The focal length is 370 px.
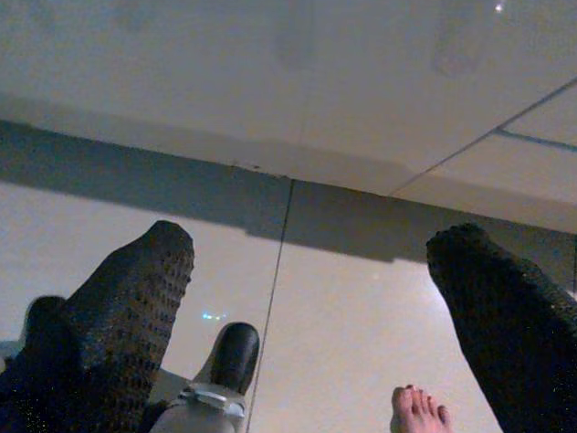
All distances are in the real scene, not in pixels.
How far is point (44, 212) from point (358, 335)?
57.5 cm

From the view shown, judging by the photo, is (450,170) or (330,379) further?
(330,379)

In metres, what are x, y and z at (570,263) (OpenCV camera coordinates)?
(0.517, 0.086, 0.673)

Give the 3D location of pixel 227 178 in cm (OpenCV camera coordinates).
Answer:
(-10.8, -6.8, 65.6)

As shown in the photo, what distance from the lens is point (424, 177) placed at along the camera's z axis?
533 mm

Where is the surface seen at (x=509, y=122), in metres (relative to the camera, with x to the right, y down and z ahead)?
(0.215, -0.091, 0.354)

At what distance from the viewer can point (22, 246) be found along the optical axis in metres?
0.61

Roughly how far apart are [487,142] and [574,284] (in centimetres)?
44.8

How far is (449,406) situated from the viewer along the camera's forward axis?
625 millimetres

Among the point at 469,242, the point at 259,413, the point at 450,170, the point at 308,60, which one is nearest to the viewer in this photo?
the point at 469,242

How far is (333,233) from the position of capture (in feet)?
2.16

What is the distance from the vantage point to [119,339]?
64 millimetres

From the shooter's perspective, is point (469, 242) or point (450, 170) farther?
point (450, 170)

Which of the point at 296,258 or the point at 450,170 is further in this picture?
the point at 296,258

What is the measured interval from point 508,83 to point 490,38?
6.2 cm

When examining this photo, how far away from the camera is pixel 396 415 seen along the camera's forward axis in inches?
23.81

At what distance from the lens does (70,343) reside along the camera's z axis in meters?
0.06

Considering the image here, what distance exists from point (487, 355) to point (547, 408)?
1.5cm

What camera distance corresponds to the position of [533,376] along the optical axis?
2.53 inches

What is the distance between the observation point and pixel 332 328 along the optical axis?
634mm

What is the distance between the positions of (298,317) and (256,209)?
20.1 centimetres

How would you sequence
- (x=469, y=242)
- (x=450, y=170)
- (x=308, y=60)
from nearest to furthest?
(x=469, y=242)
(x=308, y=60)
(x=450, y=170)

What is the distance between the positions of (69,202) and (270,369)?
0.44 metres
